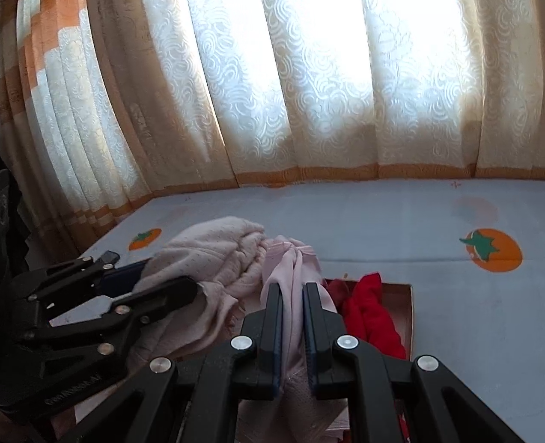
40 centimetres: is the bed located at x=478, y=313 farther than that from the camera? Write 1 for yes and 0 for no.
0
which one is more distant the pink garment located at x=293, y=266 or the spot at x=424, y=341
the spot at x=424, y=341
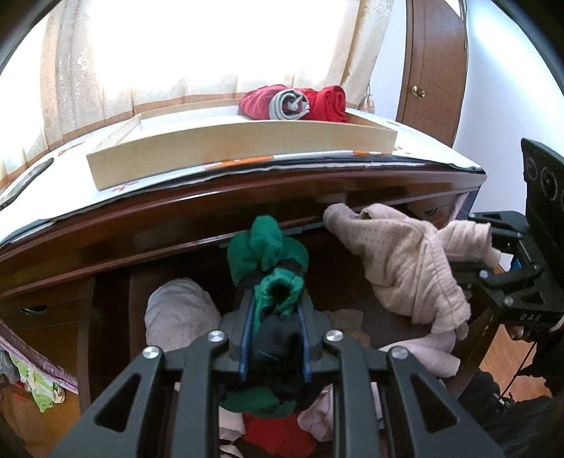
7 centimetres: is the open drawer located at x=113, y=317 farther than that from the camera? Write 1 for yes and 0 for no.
1
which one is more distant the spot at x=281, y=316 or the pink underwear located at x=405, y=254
the pink underwear located at x=405, y=254
